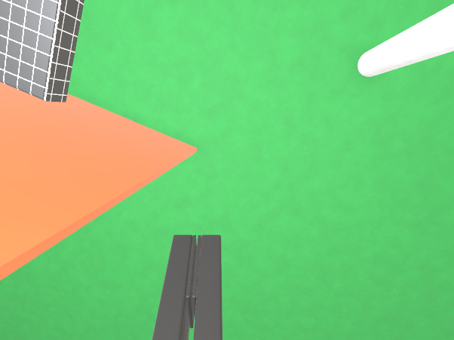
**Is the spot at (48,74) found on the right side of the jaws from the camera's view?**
no

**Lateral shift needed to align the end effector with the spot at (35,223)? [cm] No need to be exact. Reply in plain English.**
Measured left/right from the fingertips, the spot at (35,223) sits 23 cm to the left.

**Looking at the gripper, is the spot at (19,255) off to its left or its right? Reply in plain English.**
Relative to the end effector, the spot at (19,255) falls on the left.

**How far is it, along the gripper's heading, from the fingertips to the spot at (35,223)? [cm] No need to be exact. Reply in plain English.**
Counting only the direction the gripper points, the spot at (35,223) is ahead of the jaw tips by 16 cm.

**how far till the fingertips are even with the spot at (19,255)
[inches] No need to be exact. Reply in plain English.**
In the pointing direction, the distance still to close between the jaws and the spot at (19,255) is 4 in.

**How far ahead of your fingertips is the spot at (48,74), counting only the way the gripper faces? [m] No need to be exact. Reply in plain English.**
To be level with the spot at (48,74), the gripper must still advance 0.16 m.

